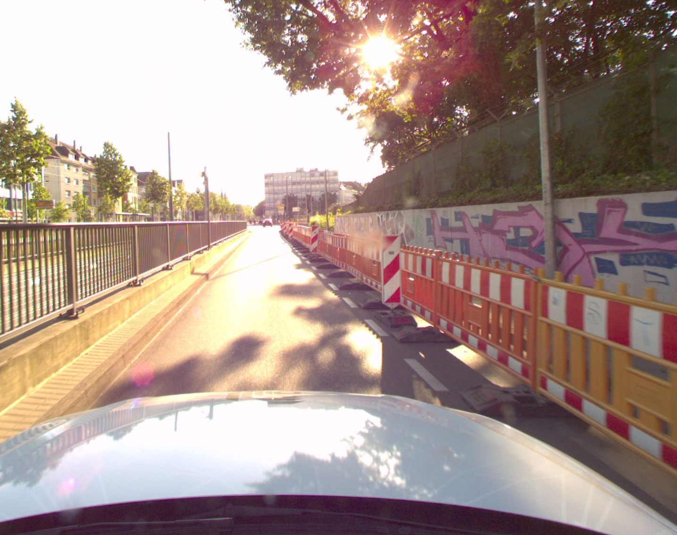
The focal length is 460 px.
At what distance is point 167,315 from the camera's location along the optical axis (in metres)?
6.66

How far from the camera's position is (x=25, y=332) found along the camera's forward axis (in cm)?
375

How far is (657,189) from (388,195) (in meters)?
18.4

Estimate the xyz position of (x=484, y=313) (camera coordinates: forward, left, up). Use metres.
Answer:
(4.99, -1.39, -0.42)

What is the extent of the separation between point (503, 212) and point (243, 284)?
5.77 metres

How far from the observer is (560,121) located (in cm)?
1086

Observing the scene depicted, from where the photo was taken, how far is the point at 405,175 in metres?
21.0

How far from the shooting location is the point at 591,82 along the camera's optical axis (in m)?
9.73

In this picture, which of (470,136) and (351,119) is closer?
(470,136)

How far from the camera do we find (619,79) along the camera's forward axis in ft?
29.6

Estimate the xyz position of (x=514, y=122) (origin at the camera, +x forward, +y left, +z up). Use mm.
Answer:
(12610, -4429, 3779)

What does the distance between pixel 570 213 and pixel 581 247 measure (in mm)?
549

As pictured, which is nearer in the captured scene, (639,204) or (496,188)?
(639,204)

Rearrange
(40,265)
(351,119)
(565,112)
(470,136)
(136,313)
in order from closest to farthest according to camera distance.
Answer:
(40,265) < (136,313) < (565,112) < (470,136) < (351,119)

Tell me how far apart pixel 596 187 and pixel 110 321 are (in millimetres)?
7450

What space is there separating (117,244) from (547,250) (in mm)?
6844

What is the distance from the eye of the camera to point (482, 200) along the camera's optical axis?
36.6 ft

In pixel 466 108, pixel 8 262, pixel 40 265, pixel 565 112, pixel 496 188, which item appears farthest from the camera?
pixel 466 108

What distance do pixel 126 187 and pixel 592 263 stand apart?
939 inches

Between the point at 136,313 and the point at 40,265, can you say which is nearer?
the point at 40,265

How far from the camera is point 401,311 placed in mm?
7321

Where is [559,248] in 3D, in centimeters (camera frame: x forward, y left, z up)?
(832, -352, 36)

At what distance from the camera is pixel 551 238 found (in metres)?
8.25
